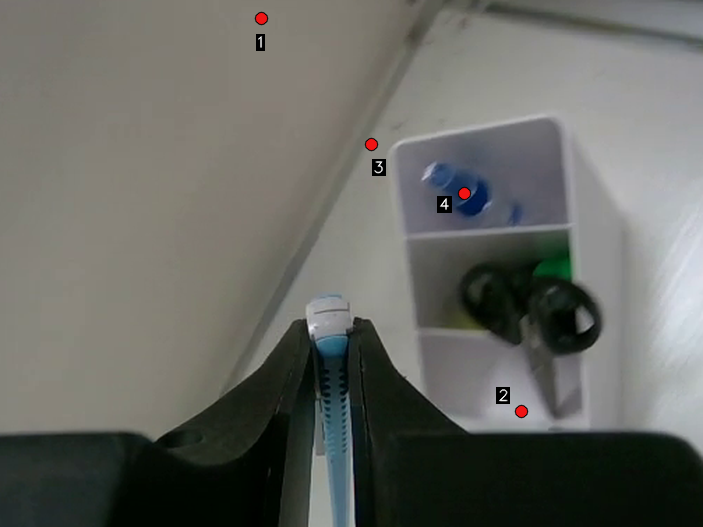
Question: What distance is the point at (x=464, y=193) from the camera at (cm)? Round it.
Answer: About 29 centimeters.

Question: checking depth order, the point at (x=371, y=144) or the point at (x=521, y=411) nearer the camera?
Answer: The point at (x=521, y=411).

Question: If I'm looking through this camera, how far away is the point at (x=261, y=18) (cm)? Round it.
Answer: About 40 centimeters.

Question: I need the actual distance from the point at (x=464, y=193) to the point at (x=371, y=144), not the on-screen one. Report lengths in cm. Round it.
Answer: About 23 centimeters.

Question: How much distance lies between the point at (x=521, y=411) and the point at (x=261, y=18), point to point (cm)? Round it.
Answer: About 33 centimeters.

